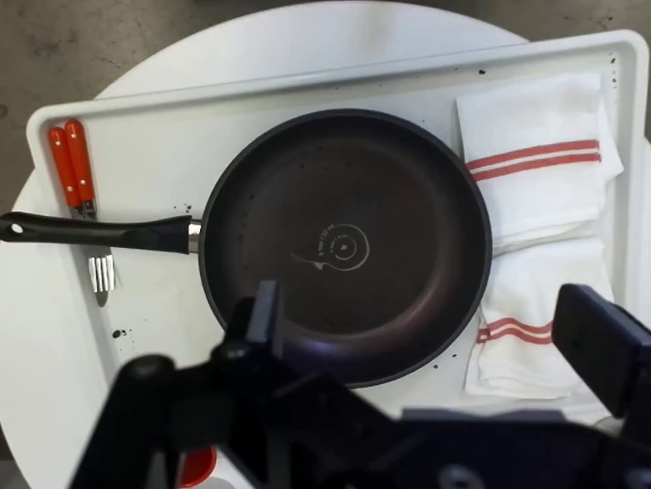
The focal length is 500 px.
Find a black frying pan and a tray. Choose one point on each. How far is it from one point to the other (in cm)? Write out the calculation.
Black frying pan: pixel (345, 214), depth ≈ 55.7 cm
Tray: pixel (167, 136), depth ≈ 53.8 cm
Offset in the image plane ≈ 21.0 cm
Depth offset = 55.7 − 53.8 = 1.9 cm
Distance = √(offset in the image plane² + depth offset²) = √(21.0² + 1.9²) = 21.1 cm
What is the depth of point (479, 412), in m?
0.64
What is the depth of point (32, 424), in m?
0.65
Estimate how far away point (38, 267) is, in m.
0.59
